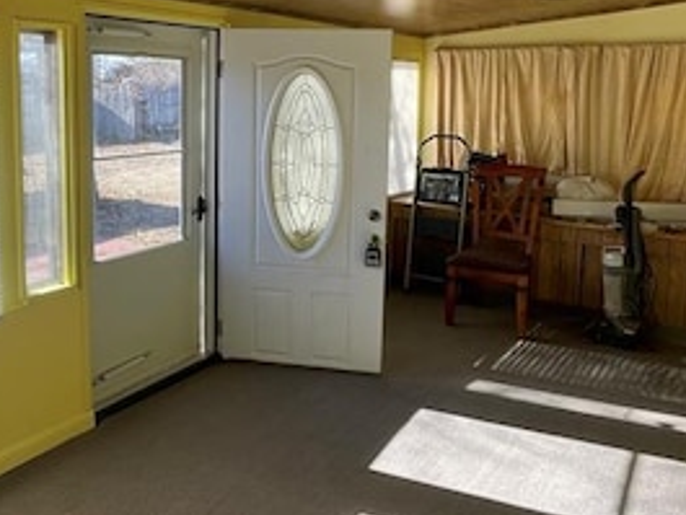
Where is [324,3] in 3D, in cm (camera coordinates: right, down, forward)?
(-11, -144, 387)

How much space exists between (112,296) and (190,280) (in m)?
0.57

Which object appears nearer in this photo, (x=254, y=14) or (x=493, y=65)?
(x=254, y=14)

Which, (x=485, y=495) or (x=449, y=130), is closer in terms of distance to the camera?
(x=485, y=495)

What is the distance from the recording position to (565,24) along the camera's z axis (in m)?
5.33

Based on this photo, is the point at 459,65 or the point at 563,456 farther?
the point at 459,65

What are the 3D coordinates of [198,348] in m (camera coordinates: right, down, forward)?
(-0.83, 0.48, 4.13)

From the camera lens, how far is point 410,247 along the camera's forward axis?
18.3 ft

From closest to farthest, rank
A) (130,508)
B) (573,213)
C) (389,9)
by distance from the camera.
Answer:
(130,508) → (389,9) → (573,213)

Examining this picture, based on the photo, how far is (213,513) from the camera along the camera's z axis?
9.16 ft

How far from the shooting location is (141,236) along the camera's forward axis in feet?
11.8

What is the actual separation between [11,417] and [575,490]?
2.30 meters

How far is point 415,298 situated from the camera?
17.9 feet

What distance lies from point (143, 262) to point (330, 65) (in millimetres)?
1411

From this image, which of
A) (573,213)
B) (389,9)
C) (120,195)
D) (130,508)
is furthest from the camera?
(573,213)

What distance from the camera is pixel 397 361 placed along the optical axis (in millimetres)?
4280

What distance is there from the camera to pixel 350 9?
13.7 ft

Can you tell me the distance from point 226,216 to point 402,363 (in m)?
1.32

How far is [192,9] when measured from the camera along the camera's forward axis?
3488 millimetres

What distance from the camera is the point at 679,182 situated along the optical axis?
5054 mm

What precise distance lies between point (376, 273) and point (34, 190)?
1.79 metres

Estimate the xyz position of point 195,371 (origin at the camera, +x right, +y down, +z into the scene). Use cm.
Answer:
(-82, 60, 403)

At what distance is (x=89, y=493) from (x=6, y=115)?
1504mm
